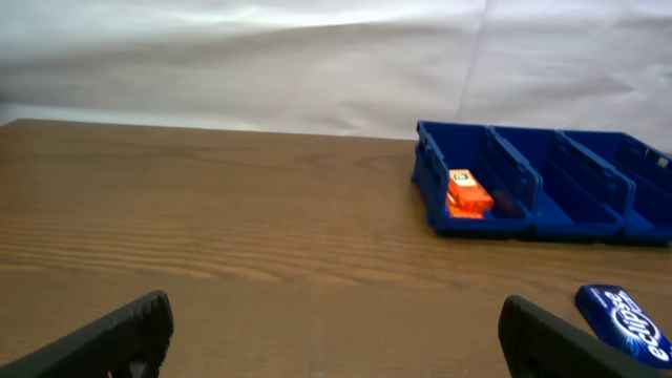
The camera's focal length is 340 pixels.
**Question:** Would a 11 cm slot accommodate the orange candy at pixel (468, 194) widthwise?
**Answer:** Yes

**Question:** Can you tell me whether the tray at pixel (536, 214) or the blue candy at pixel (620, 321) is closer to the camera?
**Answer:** The blue candy, by the look of it.

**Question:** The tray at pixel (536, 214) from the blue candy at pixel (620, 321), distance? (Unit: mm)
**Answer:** Approximately 119 mm.

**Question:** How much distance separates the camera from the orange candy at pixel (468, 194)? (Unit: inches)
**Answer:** That's 15 in.

